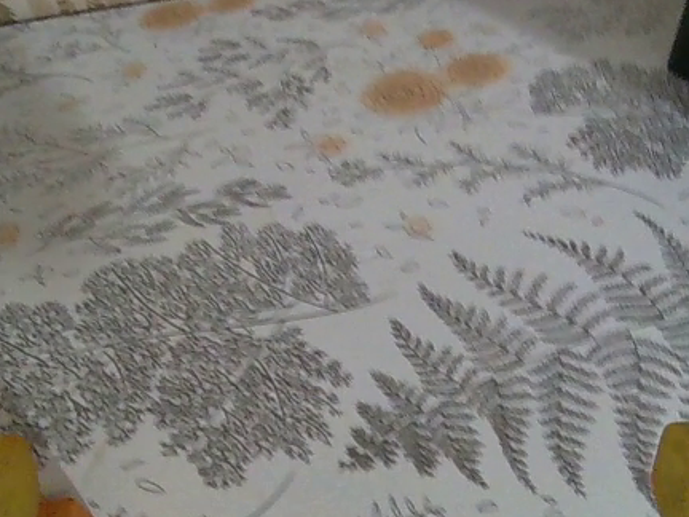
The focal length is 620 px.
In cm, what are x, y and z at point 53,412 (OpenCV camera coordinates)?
(-9.5, 5.0, 20.2)

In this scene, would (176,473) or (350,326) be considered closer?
(176,473)

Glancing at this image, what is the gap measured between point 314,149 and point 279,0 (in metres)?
0.162

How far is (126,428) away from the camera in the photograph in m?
0.196

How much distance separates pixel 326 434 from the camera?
189 millimetres

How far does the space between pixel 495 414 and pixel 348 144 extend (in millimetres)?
144

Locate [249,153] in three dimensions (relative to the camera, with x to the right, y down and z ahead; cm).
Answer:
(-4.4, -4.8, 28.5)

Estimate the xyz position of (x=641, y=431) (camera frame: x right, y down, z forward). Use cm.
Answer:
(8.5, 4.9, 18.0)

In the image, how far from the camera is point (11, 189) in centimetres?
28.6

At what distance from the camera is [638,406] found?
0.185 m

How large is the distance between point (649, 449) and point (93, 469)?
162 mm

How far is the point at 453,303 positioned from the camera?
217mm

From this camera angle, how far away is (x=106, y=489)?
0.183 meters

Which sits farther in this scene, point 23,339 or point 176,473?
point 23,339

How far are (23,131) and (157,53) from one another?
0.091m

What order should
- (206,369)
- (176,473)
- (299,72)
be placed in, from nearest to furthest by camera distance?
1. (176,473)
2. (206,369)
3. (299,72)

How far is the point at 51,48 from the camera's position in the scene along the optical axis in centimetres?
38.1

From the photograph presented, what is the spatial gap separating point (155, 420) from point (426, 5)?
0.289 metres

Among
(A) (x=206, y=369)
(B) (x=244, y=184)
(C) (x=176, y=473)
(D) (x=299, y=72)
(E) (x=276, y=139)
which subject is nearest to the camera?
(C) (x=176, y=473)

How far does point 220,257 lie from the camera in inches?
9.55

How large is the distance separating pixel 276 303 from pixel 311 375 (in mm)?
34

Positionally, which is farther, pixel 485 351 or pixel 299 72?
pixel 299 72

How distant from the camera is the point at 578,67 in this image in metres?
0.308
